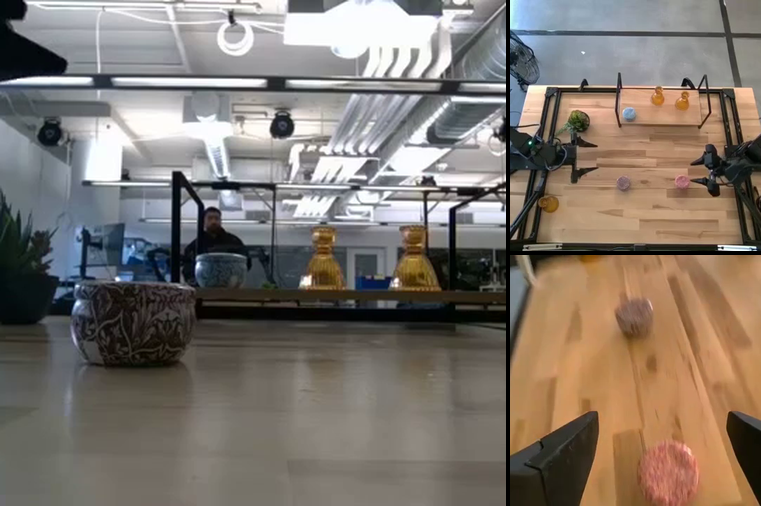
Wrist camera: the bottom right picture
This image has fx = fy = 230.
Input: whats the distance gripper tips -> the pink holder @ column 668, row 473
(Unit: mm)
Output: about 132 millimeters
